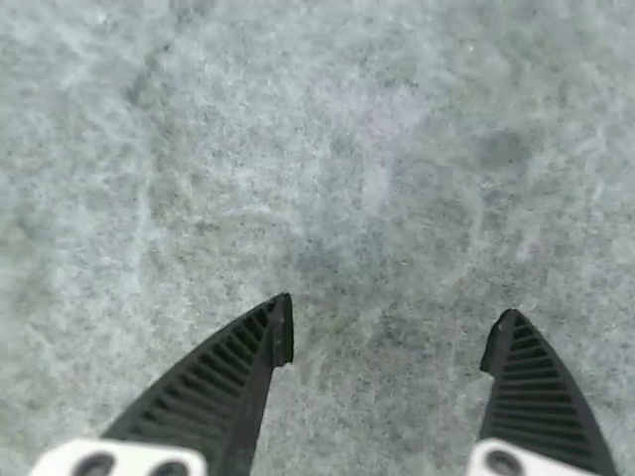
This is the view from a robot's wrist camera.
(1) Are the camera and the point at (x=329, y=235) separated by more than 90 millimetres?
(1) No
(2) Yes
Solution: 2
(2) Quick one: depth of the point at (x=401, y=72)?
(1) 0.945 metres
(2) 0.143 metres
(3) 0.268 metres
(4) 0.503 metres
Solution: 2
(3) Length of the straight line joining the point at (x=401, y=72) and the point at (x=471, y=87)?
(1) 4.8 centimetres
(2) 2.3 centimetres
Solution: 2
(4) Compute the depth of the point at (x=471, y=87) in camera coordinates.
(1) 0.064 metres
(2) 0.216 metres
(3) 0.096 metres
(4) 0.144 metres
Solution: 4
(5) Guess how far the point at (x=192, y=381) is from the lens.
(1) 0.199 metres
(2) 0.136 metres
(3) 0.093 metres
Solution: 3
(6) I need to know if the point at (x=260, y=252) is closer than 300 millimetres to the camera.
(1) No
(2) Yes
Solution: 2
